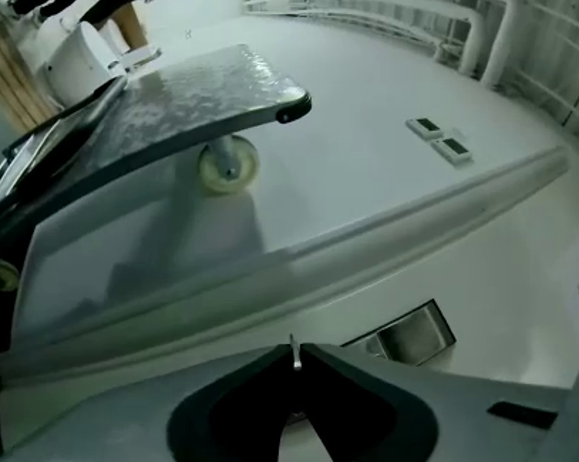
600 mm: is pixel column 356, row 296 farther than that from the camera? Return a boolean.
False
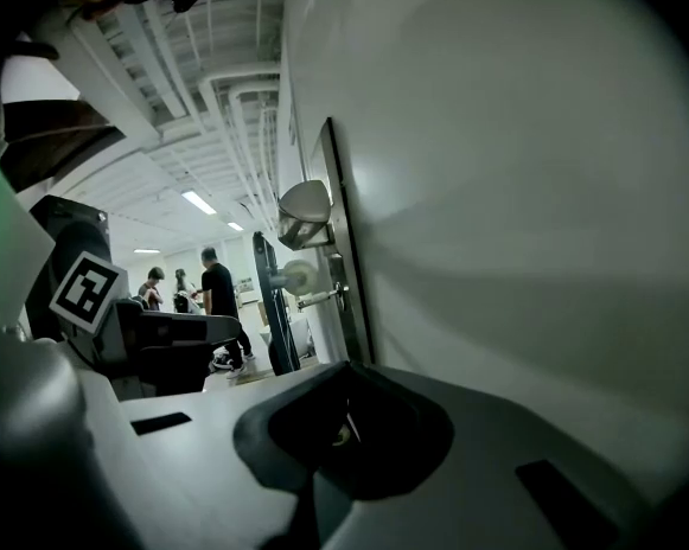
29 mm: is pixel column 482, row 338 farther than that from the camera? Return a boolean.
True
